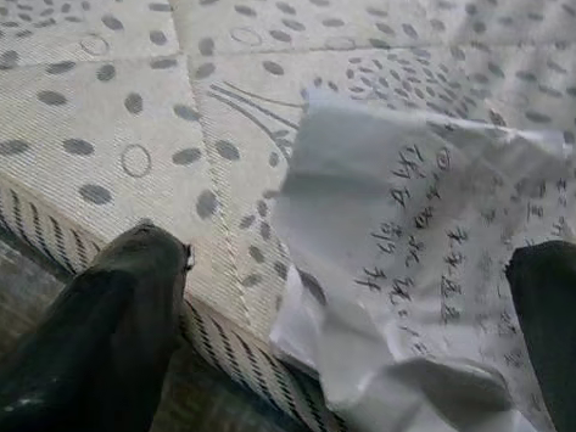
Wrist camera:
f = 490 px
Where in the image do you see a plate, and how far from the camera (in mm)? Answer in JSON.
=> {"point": null, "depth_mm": null}
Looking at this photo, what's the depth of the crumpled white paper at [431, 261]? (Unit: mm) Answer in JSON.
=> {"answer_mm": 101}
